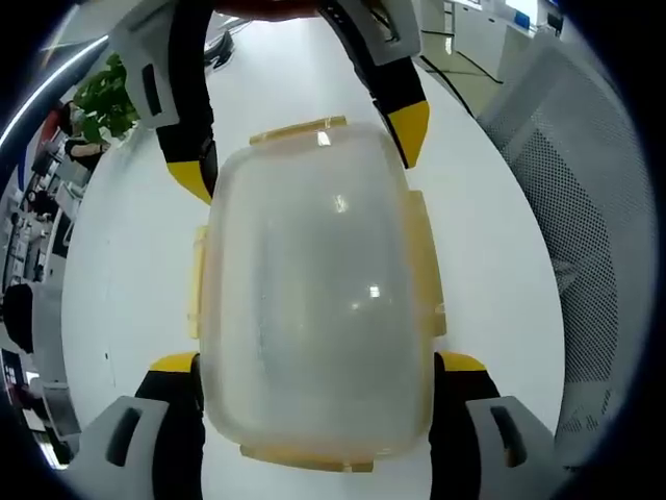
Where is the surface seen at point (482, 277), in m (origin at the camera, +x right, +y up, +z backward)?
(0.116, -0.019, -0.136)

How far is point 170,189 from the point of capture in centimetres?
24.9

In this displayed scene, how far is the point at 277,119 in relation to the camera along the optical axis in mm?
234

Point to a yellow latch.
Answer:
(421, 270)

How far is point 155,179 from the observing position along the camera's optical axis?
0.27 m

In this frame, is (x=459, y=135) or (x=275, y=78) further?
(x=275, y=78)

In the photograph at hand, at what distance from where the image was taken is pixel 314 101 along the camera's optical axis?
231mm

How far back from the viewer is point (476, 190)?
156 millimetres

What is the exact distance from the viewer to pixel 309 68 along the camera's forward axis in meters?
0.27

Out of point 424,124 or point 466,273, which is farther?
point 466,273

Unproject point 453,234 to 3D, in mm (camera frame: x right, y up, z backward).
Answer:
(96, 14, -150)

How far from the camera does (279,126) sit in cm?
22.8

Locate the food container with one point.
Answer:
[317, 297]

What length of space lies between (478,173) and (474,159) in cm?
1.6

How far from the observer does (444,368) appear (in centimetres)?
7.9

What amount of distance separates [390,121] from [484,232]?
0.403 ft

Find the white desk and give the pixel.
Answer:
(125, 260)

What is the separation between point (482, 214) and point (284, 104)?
0.870 feet

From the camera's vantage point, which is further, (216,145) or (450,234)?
(216,145)

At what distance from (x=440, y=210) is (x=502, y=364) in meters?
0.13
